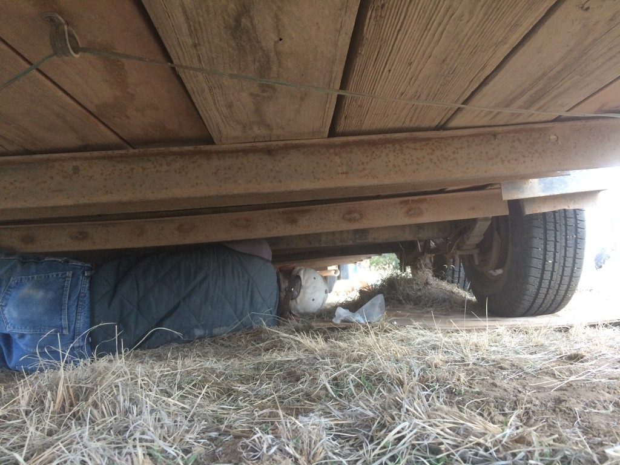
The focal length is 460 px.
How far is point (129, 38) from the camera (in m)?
0.713
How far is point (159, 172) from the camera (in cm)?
98.2
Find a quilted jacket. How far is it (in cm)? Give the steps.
Pixel: (180, 297)
Edge pixels: (91, 312), (277, 282)
Apparent span = sqrt((277 - 91)^2 + (312 - 282)^2) = 188 px
Physical span: about 57.8 cm
Distance from the camera = focal length * physical span / apparent span = 460 * 57.8 / 188 = 141.4 cm
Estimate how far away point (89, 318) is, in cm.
131.6
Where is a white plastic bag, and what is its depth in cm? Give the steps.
Pixel: (364, 312)
Edge pixels: (332, 319), (385, 306)
Apparent span = sqrt((385 - 332)^2 + (319 - 306)^2) = 55 px
Physical span: about 18.6 cm
Distance from the camera = focal length * physical span / apparent span = 460 * 18.6 / 55 = 155.6 cm
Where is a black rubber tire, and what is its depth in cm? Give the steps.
Pixel: (534, 264)
Edge pixels: (489, 312), (583, 212)
Apparent span = sqrt((583 - 489)^2 + (312 - 212)^2) = 137 px
Physical span: about 41.5 cm
Distance from the camera = focal length * physical span / apparent span = 460 * 41.5 / 137 = 139.3 cm
